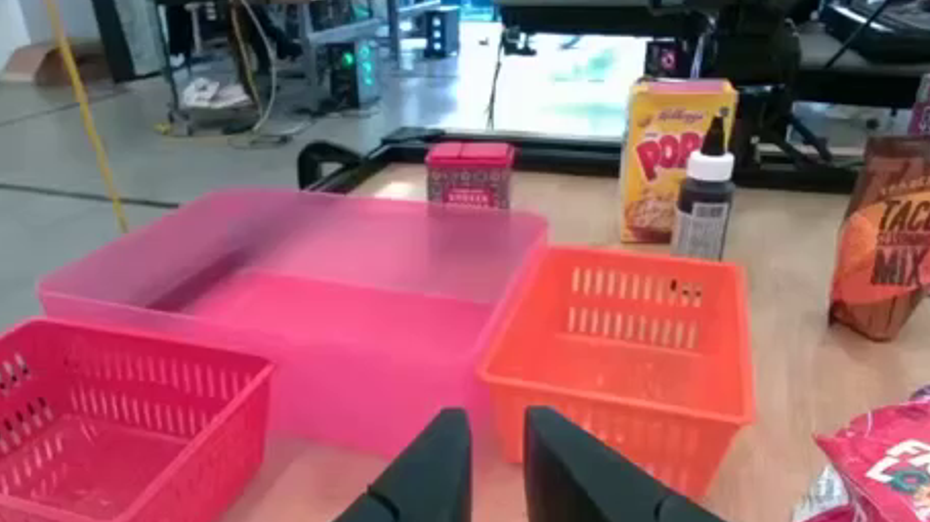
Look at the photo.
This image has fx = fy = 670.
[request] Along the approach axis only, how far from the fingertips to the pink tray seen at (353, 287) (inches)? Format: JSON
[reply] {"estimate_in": 14.7}
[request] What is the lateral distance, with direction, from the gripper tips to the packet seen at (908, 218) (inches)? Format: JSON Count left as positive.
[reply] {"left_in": -10.0}
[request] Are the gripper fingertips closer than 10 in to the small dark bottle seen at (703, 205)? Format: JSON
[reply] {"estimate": false}
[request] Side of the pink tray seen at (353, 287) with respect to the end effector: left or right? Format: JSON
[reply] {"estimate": "left"}
